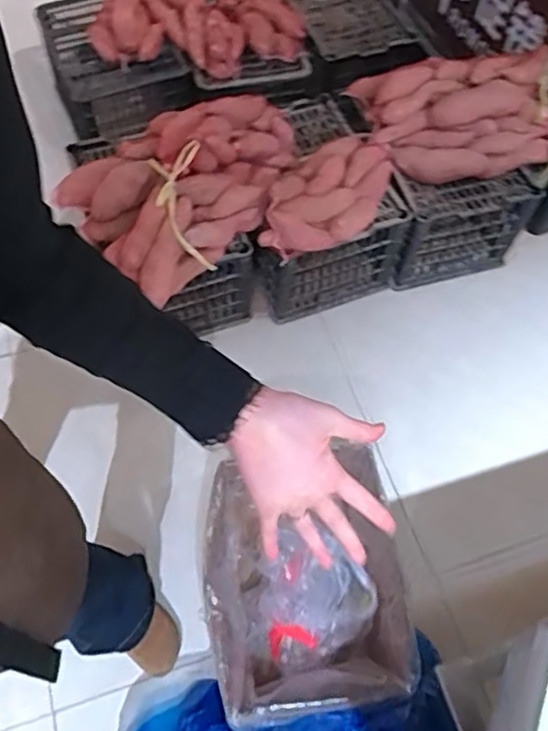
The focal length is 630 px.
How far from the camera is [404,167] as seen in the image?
5.468ft

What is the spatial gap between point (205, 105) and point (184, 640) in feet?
3.990

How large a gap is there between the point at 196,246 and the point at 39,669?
852mm

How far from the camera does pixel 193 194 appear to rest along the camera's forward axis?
1.361 m

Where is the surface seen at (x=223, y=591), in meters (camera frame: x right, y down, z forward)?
(-0.092, 0.401, 1.178)

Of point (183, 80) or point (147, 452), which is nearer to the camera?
point (147, 452)

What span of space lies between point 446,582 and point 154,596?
649 millimetres

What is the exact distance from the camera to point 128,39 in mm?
1718

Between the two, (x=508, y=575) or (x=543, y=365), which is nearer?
(x=508, y=575)

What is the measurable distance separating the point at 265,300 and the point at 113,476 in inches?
23.76

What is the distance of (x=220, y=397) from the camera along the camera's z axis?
1.661 feet

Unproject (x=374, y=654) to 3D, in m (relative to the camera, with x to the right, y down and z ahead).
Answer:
(0.179, 0.511, 1.192)

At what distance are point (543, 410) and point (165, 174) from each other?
1.189 m

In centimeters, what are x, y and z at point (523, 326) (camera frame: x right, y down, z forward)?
(73.0, -11.9, 185.3)

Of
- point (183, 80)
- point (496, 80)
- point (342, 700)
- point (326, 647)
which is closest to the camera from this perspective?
point (342, 700)

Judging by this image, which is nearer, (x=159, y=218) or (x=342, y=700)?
(x=342, y=700)

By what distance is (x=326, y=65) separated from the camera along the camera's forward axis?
1914 millimetres

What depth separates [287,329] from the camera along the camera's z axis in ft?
5.699

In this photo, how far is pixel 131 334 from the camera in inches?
19.29

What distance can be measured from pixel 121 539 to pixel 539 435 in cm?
110.3

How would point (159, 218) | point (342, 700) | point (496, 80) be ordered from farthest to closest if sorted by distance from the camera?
point (496, 80) → point (159, 218) → point (342, 700)

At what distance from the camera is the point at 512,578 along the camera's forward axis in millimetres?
1455

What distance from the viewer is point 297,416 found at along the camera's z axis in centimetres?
53.3
